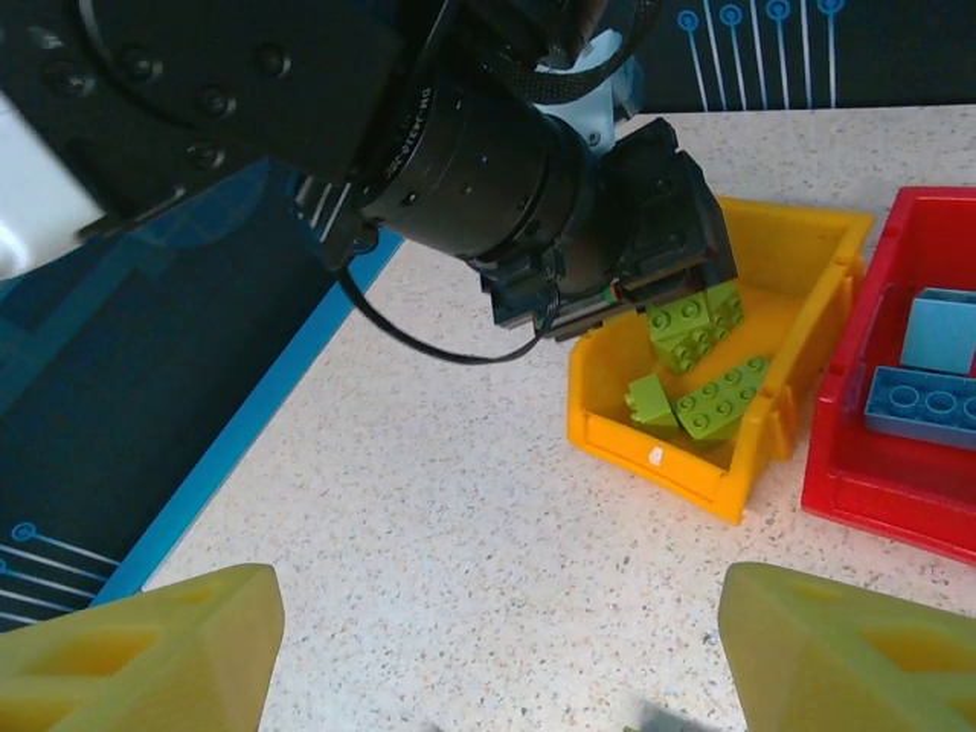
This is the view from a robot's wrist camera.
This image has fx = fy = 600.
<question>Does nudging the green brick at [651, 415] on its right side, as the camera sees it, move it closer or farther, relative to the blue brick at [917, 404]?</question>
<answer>farther</answer>
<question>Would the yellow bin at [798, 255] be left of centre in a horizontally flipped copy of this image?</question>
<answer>yes</answer>
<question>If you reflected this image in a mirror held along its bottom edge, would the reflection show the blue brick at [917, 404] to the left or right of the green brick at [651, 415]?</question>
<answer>right</answer>
